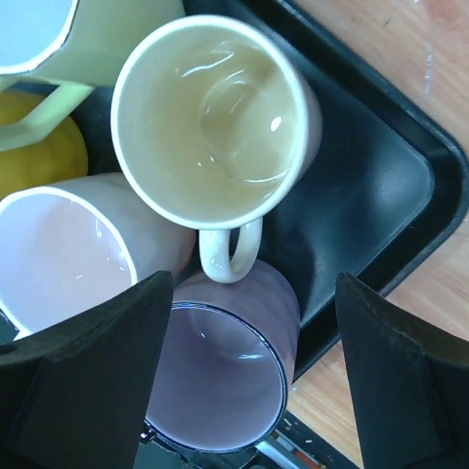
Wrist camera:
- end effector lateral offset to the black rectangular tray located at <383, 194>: right 7.6 cm
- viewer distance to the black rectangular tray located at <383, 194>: 23.2 cm
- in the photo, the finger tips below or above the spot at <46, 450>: above
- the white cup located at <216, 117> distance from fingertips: 12.4 cm
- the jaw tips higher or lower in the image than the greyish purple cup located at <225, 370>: higher
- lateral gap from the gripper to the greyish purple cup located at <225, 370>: left 2.3 cm
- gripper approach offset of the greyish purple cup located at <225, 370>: 1.4 cm
